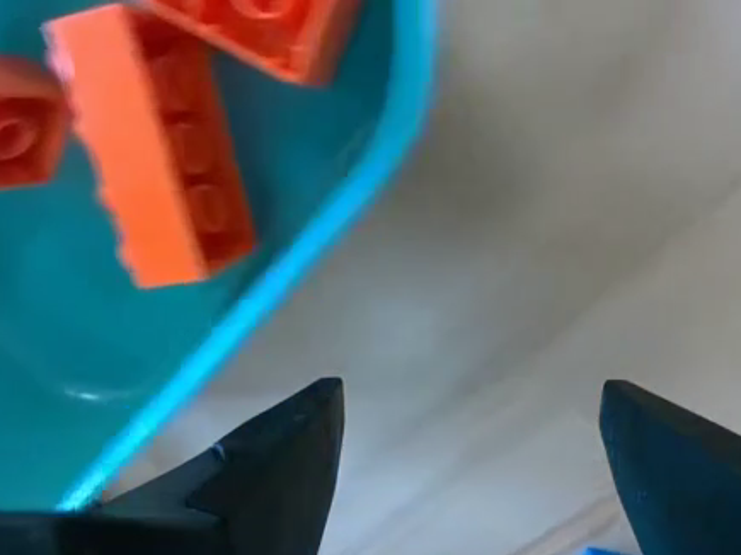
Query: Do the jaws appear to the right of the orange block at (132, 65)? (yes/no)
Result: yes
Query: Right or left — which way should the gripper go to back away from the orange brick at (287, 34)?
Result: right
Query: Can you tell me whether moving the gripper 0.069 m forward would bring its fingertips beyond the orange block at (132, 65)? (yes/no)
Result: yes
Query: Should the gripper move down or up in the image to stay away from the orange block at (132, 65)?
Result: down
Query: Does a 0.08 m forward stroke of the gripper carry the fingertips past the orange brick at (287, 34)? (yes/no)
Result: yes
